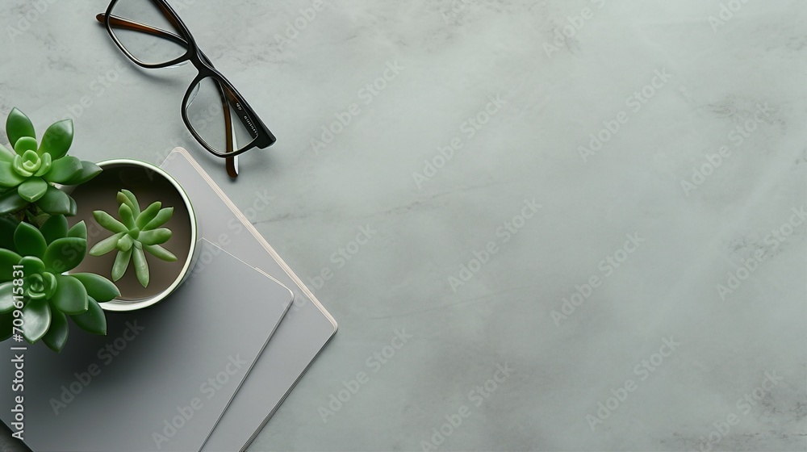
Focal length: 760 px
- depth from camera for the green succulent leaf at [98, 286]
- 43.7 centimetres
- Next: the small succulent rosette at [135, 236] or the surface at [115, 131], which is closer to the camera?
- the small succulent rosette at [135, 236]
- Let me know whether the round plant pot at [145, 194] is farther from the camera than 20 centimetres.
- yes
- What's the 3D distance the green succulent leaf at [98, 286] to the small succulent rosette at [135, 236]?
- 4.3 centimetres
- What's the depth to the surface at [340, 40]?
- 59.0 centimetres
